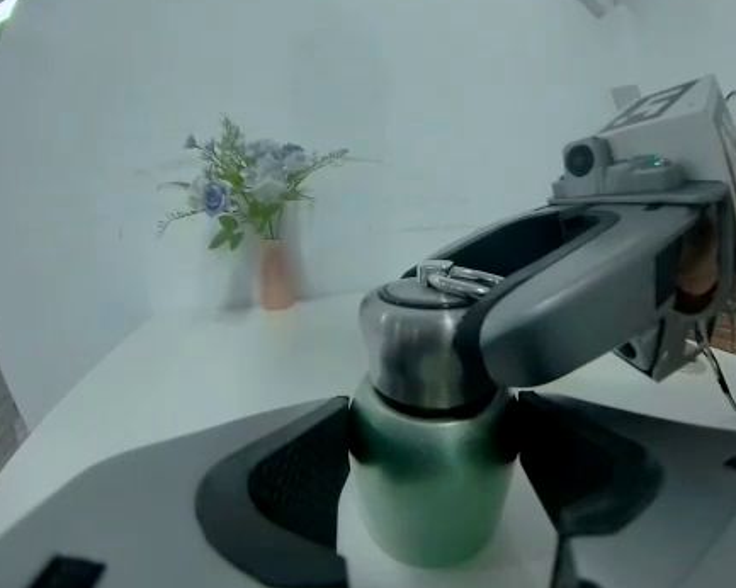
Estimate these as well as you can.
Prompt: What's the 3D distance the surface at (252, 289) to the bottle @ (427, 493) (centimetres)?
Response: 49.7 cm.

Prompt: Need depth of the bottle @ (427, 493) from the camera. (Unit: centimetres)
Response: 8.9 cm.

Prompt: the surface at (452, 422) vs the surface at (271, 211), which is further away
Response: The surface at (271, 211).

